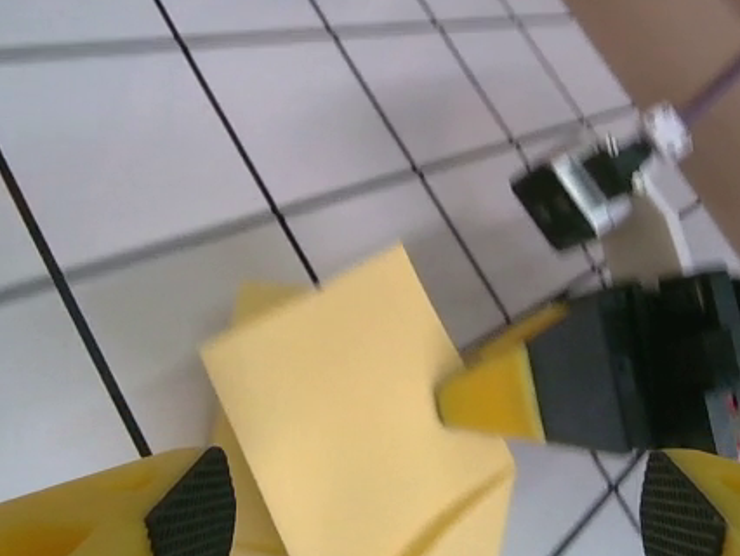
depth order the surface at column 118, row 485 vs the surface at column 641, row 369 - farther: surface at column 641, row 369
